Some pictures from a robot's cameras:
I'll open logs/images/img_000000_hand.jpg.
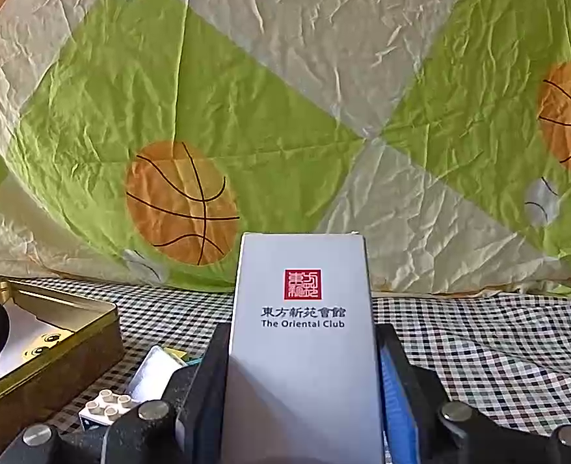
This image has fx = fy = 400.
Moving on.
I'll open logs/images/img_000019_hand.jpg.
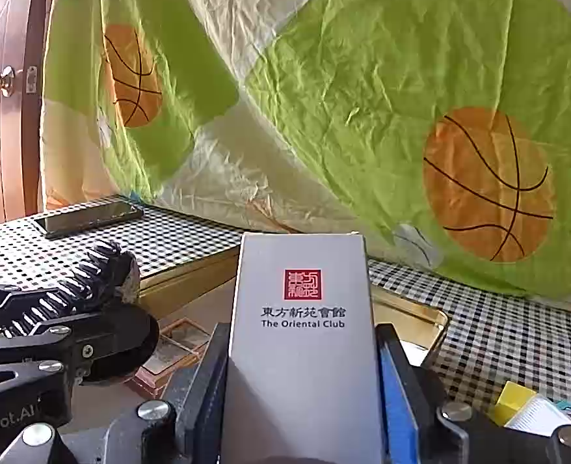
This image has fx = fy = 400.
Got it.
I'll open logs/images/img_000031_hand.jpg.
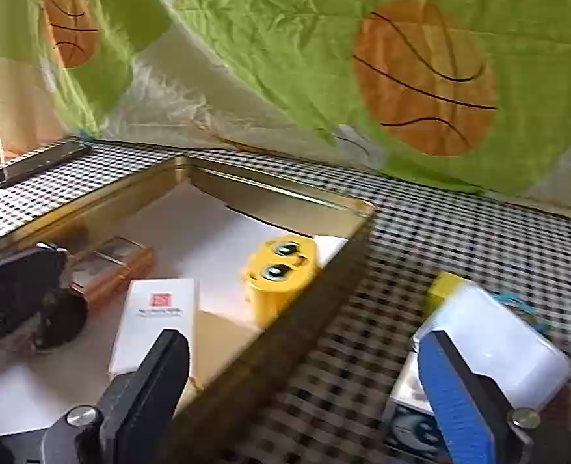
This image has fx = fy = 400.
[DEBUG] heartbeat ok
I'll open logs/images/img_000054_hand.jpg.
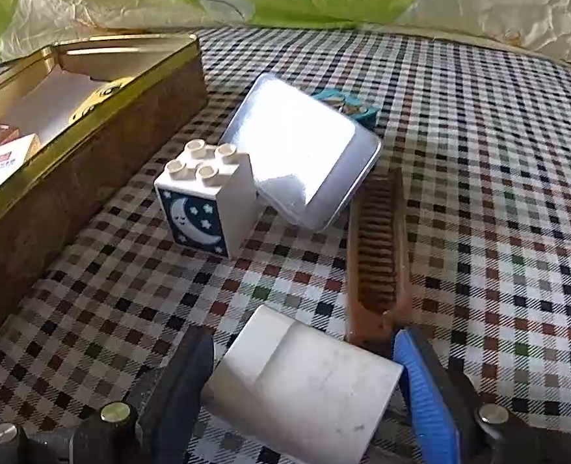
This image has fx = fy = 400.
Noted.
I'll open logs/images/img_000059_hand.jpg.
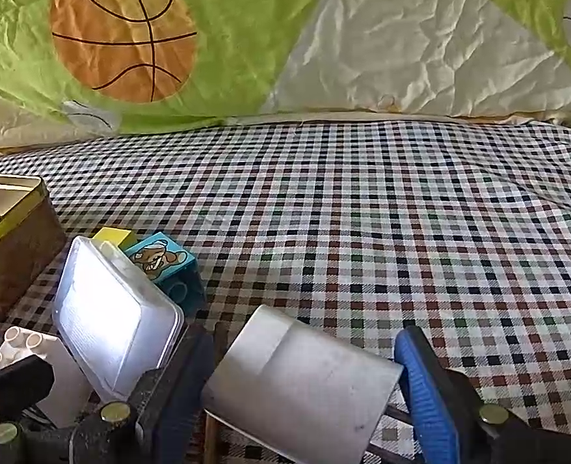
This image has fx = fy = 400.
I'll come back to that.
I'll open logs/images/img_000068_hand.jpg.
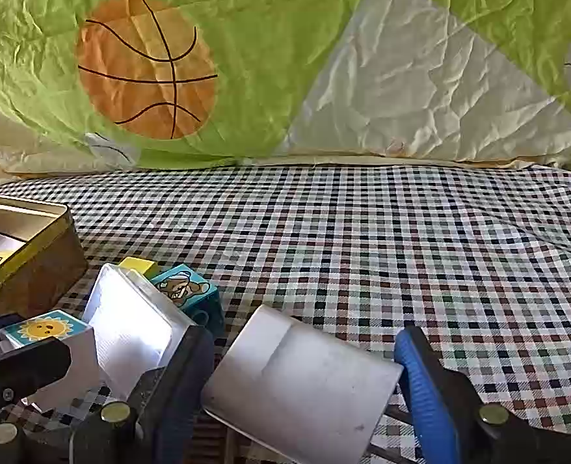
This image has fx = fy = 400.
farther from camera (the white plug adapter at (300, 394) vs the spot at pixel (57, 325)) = the spot at pixel (57, 325)
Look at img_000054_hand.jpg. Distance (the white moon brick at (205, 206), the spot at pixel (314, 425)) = 9.5 cm
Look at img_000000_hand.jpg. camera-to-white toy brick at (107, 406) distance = 22.2 cm
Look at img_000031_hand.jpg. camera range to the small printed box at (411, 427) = 15.3 cm
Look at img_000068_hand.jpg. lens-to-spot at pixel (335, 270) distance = 27.4 cm
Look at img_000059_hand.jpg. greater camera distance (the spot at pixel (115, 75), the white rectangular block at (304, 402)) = the spot at pixel (115, 75)
